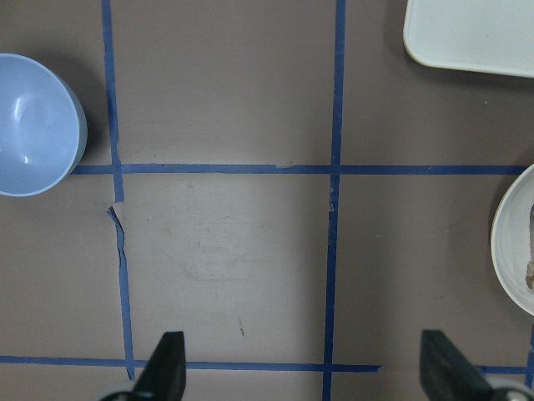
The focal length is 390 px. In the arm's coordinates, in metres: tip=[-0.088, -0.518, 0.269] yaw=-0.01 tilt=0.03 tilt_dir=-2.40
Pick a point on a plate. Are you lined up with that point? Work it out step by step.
Plate: at (510, 251)
Spot straight below the gripper: (288, 219)
Offset right in the image ≈ 0.241 m
Offset up in the image ≈ -0.039 m
Image right, in the arm's axes = (cos(yaw), sin(yaw)) = (cos(-0.01), sin(-0.01)) = (1.000, -0.010)
Image up, in the arm's axes = (-sin(yaw), cos(yaw)) = (0.010, 1.000)
Move = offset right × image right + offset up × image up = 0.241 × (1.000, -0.010) + (-0.039) × (0.010, 1.000) = (0.241, -0.041) m
Target = tip + move = (-0.088, -0.518) + (0.241, -0.041) = (0.153, -0.559) m
Length of the move = √(0.241² + (-0.041)²) = 0.244 m
Lined up (within 0.02 m)? 0.244 ≥ 0.02, so no
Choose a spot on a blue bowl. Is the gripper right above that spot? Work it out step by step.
Blue bowl: at (33, 124)
Spot straight below the gripper: (288, 219)
Offset right in the image ≈ -0.273 m
Offset up in the image ≈ 0.110 m
Image right, in the arm's axes = (cos(yaw), sin(yaw)) = (cos(-0.01), sin(-0.01)) = (1.000, -0.010)
Image up, in the arm's axes = (-sin(yaw), cos(yaw)) = (0.010, 1.000)
Move = offset right × image right + offset up × image up = -0.273 × (1.000, -0.010) + 0.110 × (0.010, 1.000) = (-0.272, 0.113) m
Target = tip + move = (-0.088, -0.518) + (-0.272, 0.113) = (-0.360, -0.405) m
Length of the move = √((-0.272)² + 0.113²) = 0.295 m
Lined up (within 0.02 m)? 0.295 ≥ 0.02, so no
